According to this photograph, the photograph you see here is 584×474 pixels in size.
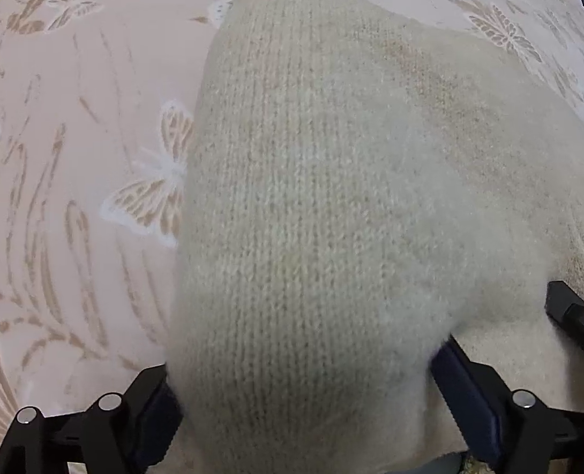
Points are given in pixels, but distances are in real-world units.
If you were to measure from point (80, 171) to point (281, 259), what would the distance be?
12.6 cm

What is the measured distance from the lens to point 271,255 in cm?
8.9

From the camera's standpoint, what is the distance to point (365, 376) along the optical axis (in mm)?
86

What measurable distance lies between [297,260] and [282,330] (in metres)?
0.019

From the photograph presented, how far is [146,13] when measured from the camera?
173 millimetres

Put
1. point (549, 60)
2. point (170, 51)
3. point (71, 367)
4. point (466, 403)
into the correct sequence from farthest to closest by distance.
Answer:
point (549, 60) → point (170, 51) → point (71, 367) → point (466, 403)

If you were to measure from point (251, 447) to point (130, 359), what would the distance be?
0.075 meters

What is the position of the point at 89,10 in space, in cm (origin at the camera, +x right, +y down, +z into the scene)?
(-15.3, -16.6, 16.6)

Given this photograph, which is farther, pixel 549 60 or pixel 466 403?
pixel 549 60

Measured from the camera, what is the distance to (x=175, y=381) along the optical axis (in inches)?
3.37

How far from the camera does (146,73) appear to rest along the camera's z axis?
16.3cm

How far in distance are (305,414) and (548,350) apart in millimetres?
137

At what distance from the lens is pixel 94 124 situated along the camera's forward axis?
150 mm

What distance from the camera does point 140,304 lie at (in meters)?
0.133

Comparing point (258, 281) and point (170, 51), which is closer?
point (258, 281)

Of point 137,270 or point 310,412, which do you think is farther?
point 137,270

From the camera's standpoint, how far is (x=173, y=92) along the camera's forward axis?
162 mm

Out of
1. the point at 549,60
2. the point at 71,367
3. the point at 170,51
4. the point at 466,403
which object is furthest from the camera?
the point at 549,60

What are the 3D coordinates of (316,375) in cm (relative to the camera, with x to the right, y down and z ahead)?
(0.6, 3.7, 8.1)

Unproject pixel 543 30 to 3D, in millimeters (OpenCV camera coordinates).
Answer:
(381, -328, 323)

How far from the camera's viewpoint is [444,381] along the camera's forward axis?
0.091 meters

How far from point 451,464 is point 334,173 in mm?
215

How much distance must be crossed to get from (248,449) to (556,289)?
0.545 feet
